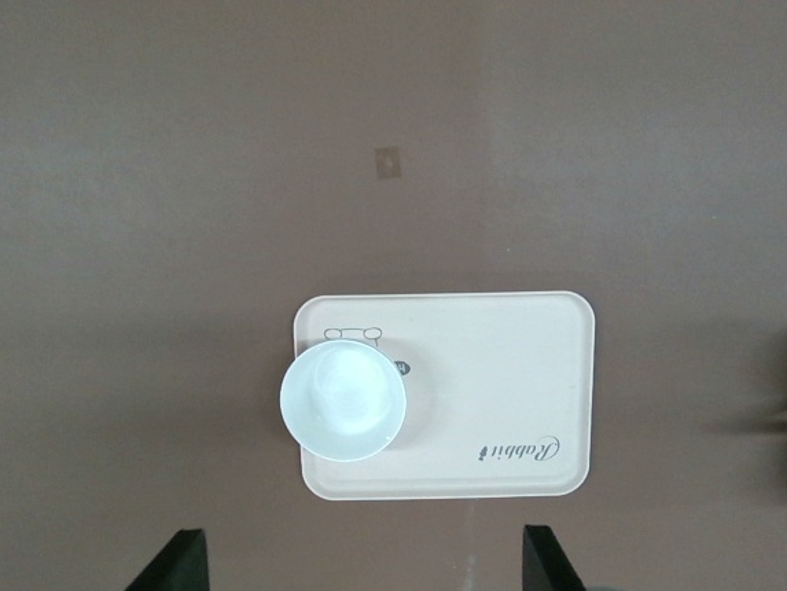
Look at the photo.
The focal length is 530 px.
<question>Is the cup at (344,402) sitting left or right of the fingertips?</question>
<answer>left</answer>
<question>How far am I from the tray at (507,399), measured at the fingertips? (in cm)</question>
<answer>41.5</answer>
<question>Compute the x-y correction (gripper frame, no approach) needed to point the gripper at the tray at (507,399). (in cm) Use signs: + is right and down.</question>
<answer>[12.1, 3.9]</answer>
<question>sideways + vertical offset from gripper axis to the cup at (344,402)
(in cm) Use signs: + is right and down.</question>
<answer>[-4.9, 3.9]</answer>
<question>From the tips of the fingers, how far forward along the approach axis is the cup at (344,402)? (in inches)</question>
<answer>15.0</answer>
